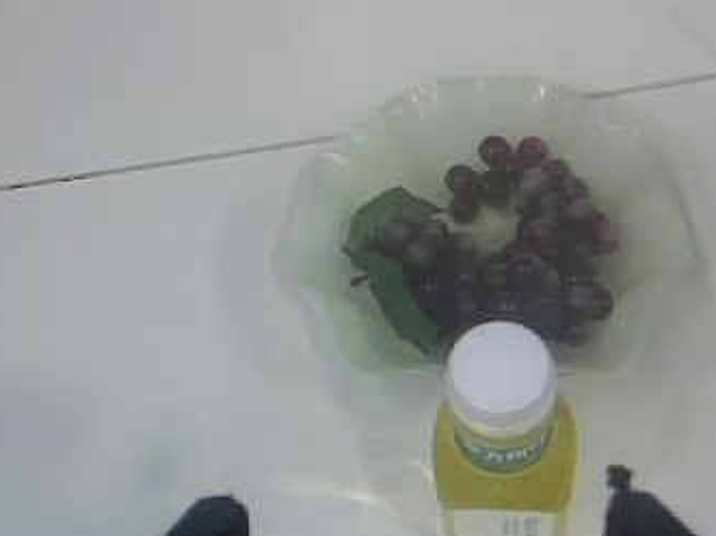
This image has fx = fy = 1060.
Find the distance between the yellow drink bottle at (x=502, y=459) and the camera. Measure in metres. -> 0.412 metres.
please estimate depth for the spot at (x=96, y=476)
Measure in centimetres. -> 61.2 centimetres.
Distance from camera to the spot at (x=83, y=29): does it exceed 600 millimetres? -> Yes.
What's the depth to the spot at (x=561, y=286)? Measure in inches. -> 22.3 inches.
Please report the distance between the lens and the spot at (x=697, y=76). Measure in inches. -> 27.7 inches.
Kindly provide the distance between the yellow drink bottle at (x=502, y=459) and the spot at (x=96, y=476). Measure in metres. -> 0.290 metres.
